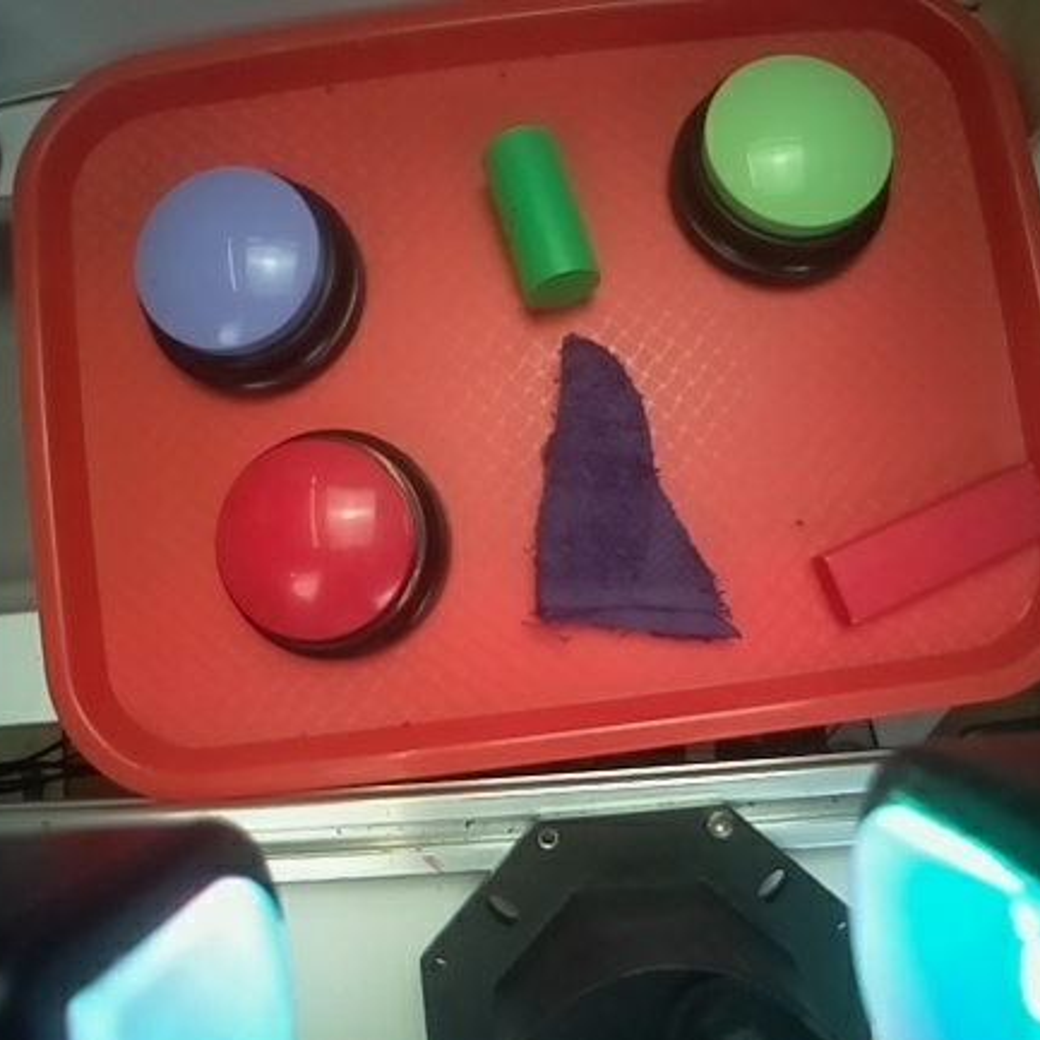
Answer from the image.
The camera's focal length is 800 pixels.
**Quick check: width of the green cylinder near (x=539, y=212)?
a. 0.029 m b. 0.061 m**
a.

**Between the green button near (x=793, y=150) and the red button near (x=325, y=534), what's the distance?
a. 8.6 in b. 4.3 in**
a.

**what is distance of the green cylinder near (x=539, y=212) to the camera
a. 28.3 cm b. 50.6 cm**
a.

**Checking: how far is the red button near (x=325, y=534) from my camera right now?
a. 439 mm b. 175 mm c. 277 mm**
c.

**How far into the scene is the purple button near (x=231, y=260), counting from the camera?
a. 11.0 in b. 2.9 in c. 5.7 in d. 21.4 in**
a.

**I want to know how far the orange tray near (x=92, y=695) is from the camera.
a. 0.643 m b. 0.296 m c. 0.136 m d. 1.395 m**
b.

